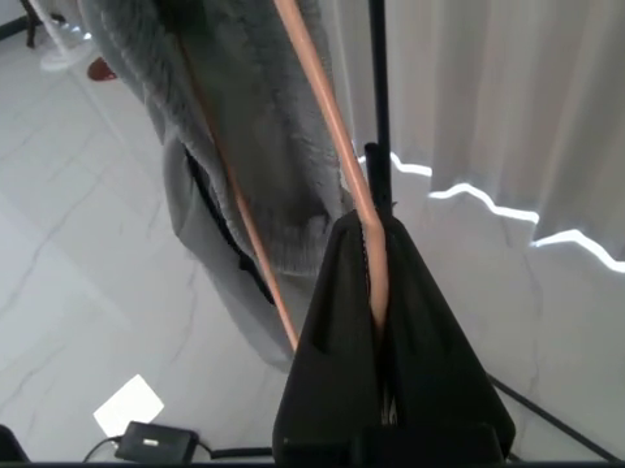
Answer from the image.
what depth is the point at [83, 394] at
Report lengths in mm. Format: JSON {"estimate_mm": 1312}
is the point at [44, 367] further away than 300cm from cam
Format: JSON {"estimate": false}
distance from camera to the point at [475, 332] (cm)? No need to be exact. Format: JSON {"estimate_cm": 124}
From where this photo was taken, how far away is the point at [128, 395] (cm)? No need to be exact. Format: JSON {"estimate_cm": 129}
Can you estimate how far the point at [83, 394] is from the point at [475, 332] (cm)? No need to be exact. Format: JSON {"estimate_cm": 121}
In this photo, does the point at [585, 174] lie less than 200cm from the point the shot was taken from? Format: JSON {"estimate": true}
